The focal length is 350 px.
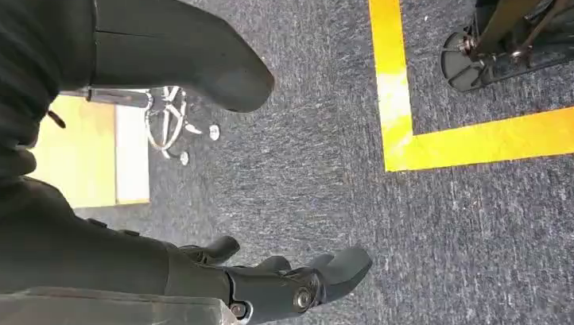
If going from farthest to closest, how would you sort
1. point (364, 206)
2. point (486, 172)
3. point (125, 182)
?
point (125, 182)
point (364, 206)
point (486, 172)

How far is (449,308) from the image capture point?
0.534 m

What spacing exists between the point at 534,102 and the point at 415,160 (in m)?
0.177

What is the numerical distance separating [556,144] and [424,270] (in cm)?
25.9

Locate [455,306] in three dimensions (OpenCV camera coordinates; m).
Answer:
(0.258, 0.222, 0.528)

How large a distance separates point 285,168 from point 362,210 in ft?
0.713

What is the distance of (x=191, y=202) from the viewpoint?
106.3 centimetres

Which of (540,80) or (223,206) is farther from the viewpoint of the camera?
(223,206)

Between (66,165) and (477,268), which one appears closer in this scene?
(477,268)

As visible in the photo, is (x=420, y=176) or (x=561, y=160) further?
(x=420, y=176)

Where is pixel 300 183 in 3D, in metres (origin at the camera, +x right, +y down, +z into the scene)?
(0.030, 0.046, 0.757)

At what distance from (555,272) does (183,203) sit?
3.079ft

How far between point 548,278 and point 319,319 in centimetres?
41.6

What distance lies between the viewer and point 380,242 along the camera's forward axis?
2.035ft

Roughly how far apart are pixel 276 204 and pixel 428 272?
1.203ft

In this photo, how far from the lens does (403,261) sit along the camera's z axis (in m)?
0.589

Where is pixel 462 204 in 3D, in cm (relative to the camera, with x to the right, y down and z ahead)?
(26.4, 6.4, 52.7)

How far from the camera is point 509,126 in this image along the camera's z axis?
487mm

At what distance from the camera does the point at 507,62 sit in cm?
48.2

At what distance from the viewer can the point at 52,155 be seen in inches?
45.52

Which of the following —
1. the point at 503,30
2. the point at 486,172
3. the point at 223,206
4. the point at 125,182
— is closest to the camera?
the point at 503,30

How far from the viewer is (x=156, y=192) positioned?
1.232 metres

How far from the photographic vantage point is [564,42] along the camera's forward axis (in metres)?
0.435
